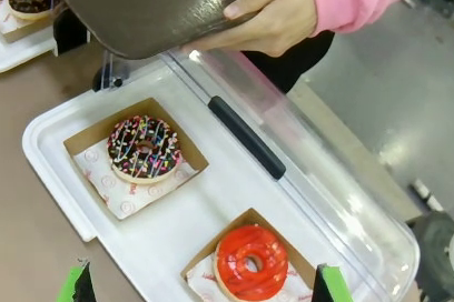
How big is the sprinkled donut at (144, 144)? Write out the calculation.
Actual span ~ 9.0 cm
Opposite edges: (110, 158), (178, 141)
Span in the image = sqrt((178 - 110)**2 + (158 - 141)**2) = 70 px
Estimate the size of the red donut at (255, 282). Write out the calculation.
Actual span ~ 9.2 cm
Opposite edges: (250, 225), (250, 301)
Span in the image = 301 - 225 = 76 px
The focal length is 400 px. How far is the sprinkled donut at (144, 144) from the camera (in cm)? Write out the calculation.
Depth = focal length * actual span / span in the image = 400 * 9.0 / 70 = 51.4 cm
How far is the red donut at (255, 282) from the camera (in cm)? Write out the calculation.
Depth = focal length * actual span / span in the image = 400 * 9.2 / 76 = 48.4 cm
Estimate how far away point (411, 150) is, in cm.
202.2
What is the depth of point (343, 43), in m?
2.30
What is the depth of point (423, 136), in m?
2.10
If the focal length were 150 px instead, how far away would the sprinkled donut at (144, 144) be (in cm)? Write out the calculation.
Depth = focal length * actual span / span in the image = 150 * 9.0 / 70 = 19.3 cm
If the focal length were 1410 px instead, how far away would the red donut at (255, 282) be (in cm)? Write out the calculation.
Depth = focal length * actual span / span in the image = 1410 * 9.2 / 76 = 170.7 cm
